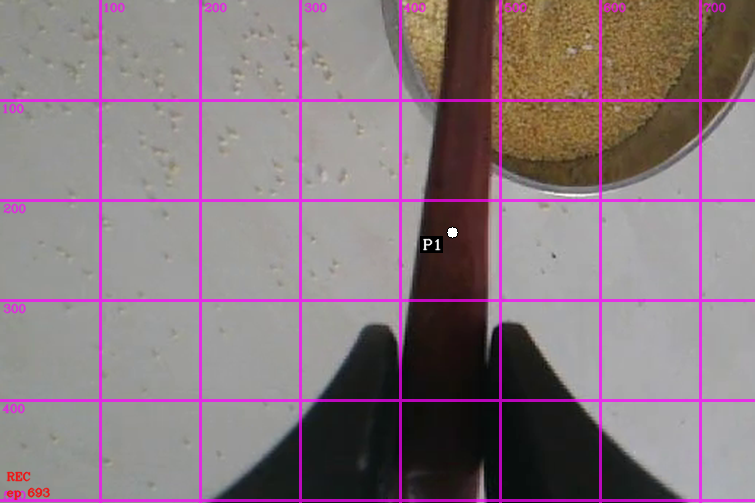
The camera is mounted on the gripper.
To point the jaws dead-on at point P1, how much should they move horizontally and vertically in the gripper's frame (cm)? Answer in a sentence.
Correction is 0.2 centimeters right and 2.7 centimeters up.
